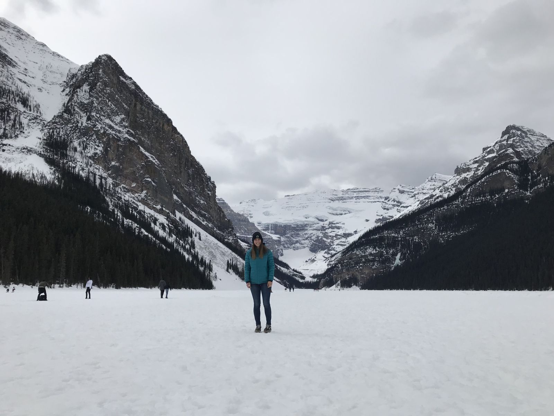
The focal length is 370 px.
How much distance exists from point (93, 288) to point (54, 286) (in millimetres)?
6473

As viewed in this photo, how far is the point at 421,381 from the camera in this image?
244 inches

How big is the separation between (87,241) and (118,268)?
8896 millimetres

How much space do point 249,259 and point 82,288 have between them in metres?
65.5

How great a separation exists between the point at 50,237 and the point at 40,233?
2.12 meters

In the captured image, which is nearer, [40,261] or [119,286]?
[40,261]

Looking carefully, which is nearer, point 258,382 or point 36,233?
point 258,382

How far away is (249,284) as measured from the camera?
11875 millimetres

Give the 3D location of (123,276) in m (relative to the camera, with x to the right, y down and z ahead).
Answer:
(-32.99, 14.69, 78.56)

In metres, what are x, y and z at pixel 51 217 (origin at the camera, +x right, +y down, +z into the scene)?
(-48.50, 2.05, 78.62)

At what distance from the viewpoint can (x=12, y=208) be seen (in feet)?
241

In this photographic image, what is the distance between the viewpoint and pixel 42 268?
2469 inches

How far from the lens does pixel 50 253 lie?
215 feet

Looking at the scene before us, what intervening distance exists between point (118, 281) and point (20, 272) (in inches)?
774

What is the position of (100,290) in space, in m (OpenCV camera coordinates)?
(-30.88, 14.42, 64.12)

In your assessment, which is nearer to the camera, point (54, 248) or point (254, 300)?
point (254, 300)

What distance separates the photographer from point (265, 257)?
11695mm

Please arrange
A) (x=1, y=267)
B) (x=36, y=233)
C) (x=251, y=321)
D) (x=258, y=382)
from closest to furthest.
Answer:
(x=258, y=382) < (x=251, y=321) < (x=1, y=267) < (x=36, y=233)

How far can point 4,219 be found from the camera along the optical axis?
219ft

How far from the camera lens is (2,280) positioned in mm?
55469

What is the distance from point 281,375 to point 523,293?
252ft

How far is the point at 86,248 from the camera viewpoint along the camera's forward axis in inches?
2908

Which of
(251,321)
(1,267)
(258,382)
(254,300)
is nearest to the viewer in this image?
(258,382)
